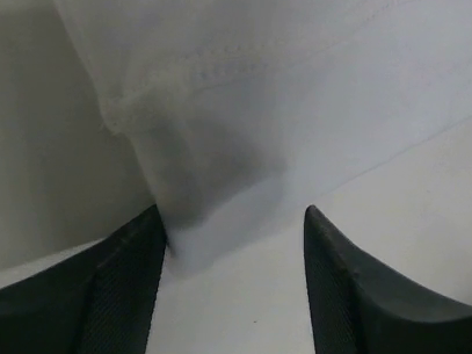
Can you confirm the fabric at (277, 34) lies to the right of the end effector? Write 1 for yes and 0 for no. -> 1
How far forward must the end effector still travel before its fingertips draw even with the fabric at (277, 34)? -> ~3.7 cm.
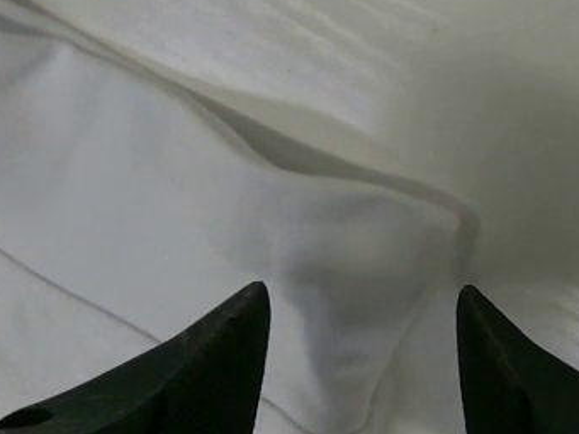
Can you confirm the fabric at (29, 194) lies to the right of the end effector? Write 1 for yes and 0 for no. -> 0
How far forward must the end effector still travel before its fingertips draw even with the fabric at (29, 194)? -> ~3.7 cm.
